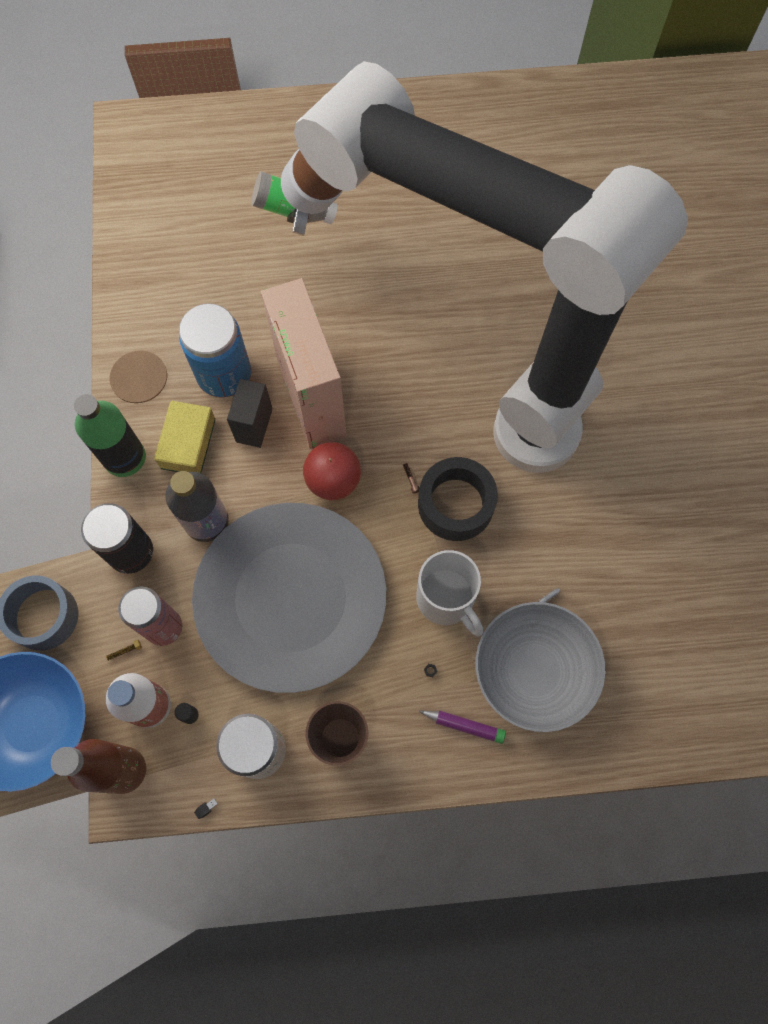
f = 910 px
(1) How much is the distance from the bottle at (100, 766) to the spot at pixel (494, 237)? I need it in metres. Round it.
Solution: 1.0
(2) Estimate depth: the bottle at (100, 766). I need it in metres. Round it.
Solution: 1.0
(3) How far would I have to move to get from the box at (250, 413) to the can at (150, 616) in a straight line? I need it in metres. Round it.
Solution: 0.3
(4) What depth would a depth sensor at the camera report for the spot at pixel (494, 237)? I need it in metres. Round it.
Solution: 1.5
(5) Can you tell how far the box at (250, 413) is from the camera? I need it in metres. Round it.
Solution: 1.3
